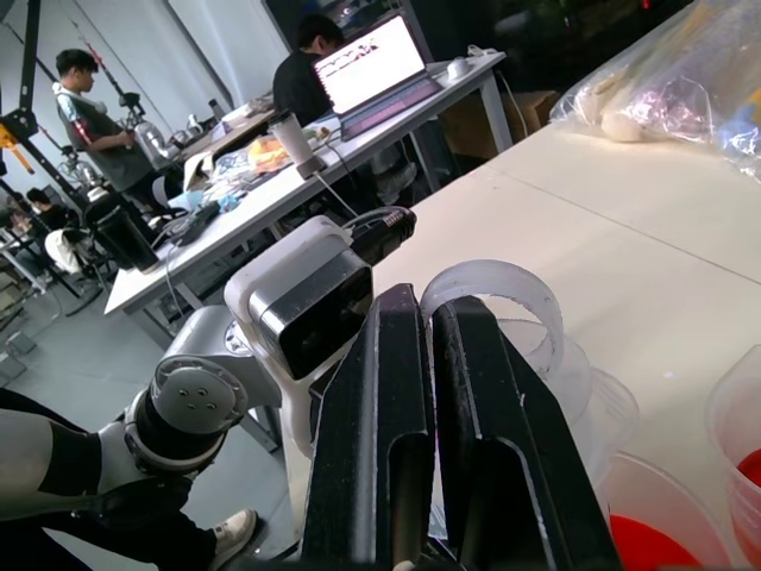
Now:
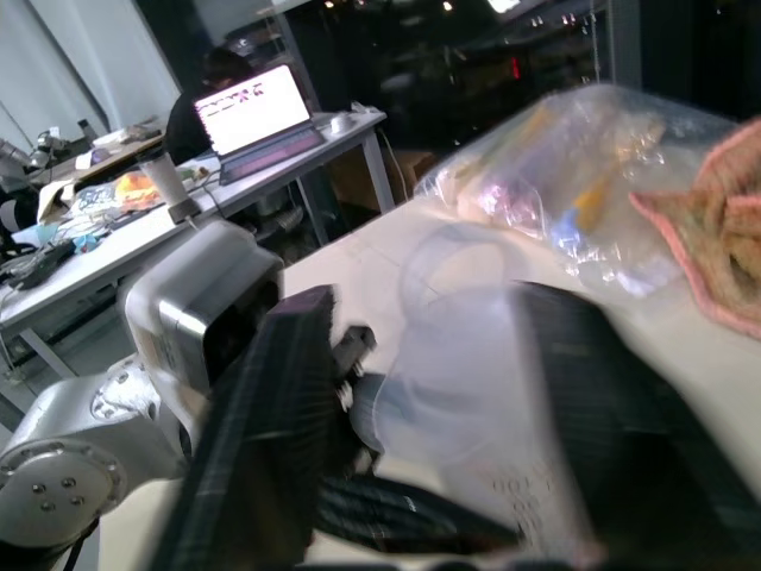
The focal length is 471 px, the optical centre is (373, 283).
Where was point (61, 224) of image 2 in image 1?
[205, 189]
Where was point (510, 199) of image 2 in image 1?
[667, 103]
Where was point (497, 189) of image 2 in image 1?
[651, 95]
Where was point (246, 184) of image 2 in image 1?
[367, 138]
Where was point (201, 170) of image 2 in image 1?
[323, 130]
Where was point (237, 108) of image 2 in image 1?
[353, 66]
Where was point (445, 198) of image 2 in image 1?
[586, 116]
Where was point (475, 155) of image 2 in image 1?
[620, 66]
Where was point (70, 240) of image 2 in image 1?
[215, 202]
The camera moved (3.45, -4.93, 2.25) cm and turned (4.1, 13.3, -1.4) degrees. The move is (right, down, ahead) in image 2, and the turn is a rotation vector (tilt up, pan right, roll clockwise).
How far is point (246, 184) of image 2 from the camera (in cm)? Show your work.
In image 1: (367, 138)
Lens distortion: small
Without the rotation = (367, 138) rotated by (-4.1, -13.3, 1.4) degrees = (260, 169)
Parallax in y = 169 - 184 = -15 px
Pixels from centre = 169 - 283 = -114 px
Depth = (focal length · move down - pixels from centre · move ahead) / parallax = (471 · (-4.93) - (-114) · 2.25) / (-15) = (-2322.03 - (-256.5)) / (-15) = -2065.53 / (-15) = 137.7 cm
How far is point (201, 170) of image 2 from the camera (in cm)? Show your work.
In image 1: (323, 130)
Lens distortion: small
Without the rotation = (323, 130) rotated by (-4.1, -13.3, 1.4) degrees = (213, 157)
Parallax in y = 157 - 170 = -13 px
Pixels from centre = 157 - 283 = -126 px
Depth = (focal length · move down - pixels from centre · move ahead) / parallax = (471 · (-4.93) - (-126) · 2.25) / (-13) = (-2322.03 - (-283.5)) / (-13) = -2038.53 / (-13) = 156.8 cm
